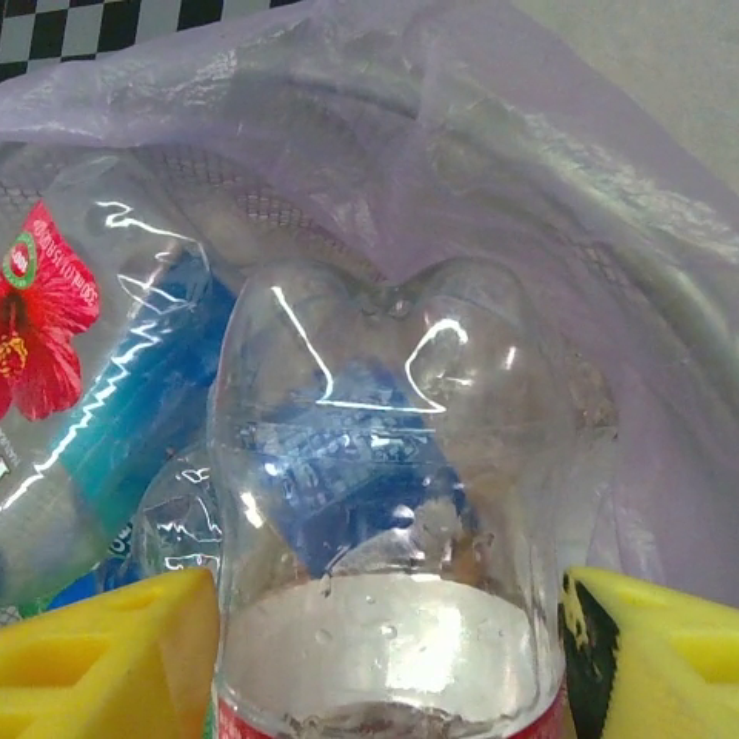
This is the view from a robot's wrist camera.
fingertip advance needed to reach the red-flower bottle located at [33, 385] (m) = 0.049
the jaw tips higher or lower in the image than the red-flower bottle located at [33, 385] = lower
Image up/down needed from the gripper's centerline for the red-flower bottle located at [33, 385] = up
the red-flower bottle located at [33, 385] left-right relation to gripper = left
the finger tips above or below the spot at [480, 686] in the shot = above
